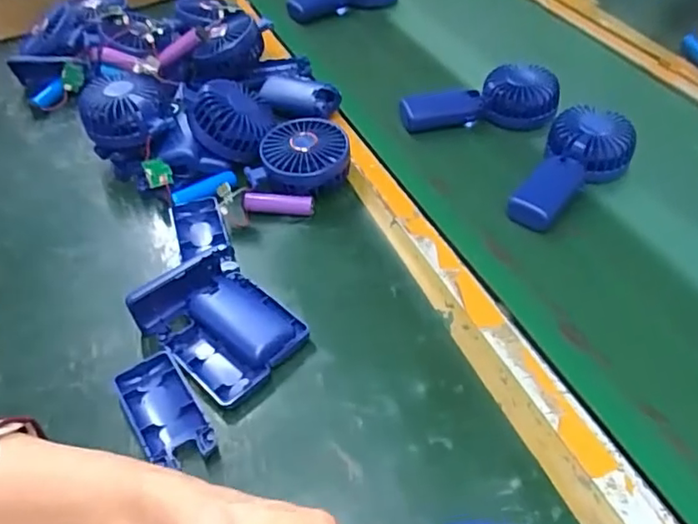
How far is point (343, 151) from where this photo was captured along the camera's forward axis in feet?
1.92

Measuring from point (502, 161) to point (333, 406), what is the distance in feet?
1.13

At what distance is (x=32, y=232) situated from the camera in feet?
1.92

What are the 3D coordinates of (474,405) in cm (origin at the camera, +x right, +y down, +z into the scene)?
(9.1, 10.4, 43.1)

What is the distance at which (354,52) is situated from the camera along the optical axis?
0.96 metres

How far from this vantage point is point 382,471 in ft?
1.32

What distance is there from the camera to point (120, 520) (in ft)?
0.98

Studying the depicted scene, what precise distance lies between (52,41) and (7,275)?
35.1 centimetres

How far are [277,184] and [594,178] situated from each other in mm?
322

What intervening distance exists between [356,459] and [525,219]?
28.7cm

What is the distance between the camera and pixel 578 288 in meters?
0.50

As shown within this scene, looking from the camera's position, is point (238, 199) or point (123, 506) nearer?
point (123, 506)

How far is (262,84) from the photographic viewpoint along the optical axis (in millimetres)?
724

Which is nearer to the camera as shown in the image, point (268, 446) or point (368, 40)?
point (268, 446)

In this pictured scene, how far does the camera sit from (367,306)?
50.0 centimetres

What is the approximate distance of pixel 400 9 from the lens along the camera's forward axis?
929 mm

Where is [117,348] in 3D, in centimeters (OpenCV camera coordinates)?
(-18.3, 6.8, 47.9)

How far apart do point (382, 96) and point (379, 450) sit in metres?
0.70

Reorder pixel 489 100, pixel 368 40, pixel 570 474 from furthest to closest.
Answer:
1. pixel 368 40
2. pixel 489 100
3. pixel 570 474

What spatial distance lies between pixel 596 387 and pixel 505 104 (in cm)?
36.3

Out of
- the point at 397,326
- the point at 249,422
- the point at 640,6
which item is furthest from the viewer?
the point at 640,6

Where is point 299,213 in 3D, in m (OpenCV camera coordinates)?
(-0.047, -0.047, 0.579)

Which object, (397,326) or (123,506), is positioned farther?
(397,326)
